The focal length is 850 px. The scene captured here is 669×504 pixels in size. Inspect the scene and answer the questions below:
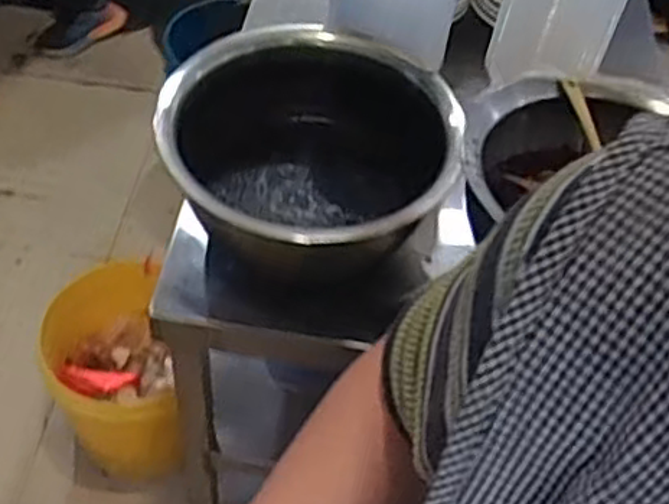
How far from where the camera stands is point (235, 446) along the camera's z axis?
1114mm

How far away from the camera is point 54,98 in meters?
1.998

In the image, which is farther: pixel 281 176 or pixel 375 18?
pixel 375 18

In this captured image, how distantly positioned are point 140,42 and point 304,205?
1.410 meters

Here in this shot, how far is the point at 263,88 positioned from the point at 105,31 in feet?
4.360

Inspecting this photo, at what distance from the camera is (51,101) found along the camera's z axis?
1.992m

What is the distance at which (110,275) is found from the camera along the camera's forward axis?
1.467 meters

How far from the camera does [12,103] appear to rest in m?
1.949

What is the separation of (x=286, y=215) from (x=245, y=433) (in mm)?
344

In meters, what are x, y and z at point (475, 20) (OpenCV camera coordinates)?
(0.180, -0.296, 1.108)

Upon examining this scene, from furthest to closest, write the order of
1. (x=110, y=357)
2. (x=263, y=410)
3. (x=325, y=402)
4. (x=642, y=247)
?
(x=110, y=357)
(x=263, y=410)
(x=325, y=402)
(x=642, y=247)

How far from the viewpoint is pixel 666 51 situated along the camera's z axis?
212.1 centimetres

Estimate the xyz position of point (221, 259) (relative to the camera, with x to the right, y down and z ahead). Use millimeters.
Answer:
(-123, 8, 926)

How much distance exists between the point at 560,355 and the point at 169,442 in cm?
122.0

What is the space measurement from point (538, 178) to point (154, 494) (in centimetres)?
90.3

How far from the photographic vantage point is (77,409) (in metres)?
1.317

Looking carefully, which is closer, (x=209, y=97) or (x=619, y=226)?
(x=619, y=226)

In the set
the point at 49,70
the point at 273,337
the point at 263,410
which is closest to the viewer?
the point at 273,337

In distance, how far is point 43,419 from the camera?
1.588 meters

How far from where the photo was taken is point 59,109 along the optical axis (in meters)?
2.002

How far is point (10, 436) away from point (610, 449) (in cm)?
152.1

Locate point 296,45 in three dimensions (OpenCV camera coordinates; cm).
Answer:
(-4.1, -22.2, 92.2)

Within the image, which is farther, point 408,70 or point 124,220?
point 124,220
